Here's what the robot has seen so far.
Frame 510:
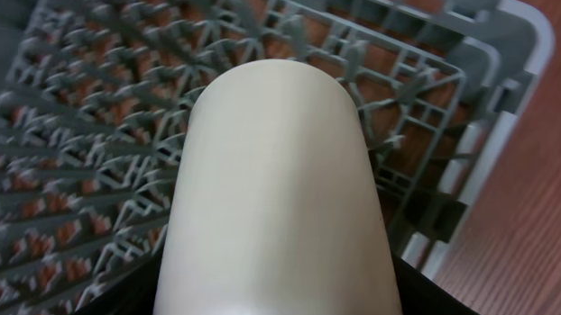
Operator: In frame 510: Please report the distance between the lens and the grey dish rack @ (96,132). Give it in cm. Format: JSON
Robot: {"answer_cm": 31.2}
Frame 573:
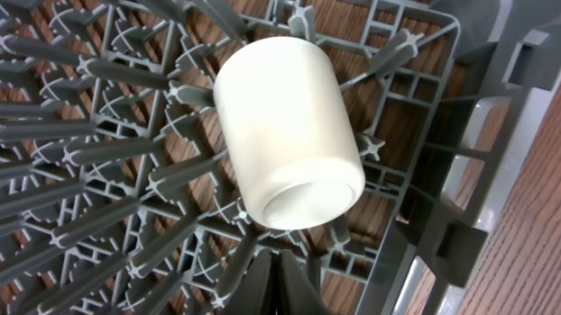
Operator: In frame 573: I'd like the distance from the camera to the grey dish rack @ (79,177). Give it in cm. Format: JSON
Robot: {"answer_cm": 24.5}
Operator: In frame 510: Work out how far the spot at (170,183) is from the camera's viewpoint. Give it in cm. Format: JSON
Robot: {"answer_cm": 31.0}
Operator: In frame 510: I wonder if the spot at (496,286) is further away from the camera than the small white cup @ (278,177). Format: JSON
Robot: {"answer": true}
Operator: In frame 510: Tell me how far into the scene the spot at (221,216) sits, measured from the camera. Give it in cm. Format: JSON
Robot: {"answer_cm": 7.0}
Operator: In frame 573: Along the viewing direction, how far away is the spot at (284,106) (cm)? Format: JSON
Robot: {"answer_cm": 13.0}
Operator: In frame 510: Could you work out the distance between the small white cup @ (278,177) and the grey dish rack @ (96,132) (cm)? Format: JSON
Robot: {"answer_cm": 31.2}
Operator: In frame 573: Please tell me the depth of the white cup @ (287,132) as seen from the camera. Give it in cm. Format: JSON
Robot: {"answer_cm": 12.5}
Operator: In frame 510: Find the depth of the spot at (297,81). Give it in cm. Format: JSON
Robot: {"answer_cm": 9.3}
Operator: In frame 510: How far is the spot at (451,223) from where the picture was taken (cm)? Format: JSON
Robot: {"answer_cm": 19.8}
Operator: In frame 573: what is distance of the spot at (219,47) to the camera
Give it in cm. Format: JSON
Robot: {"answer_cm": 22.1}
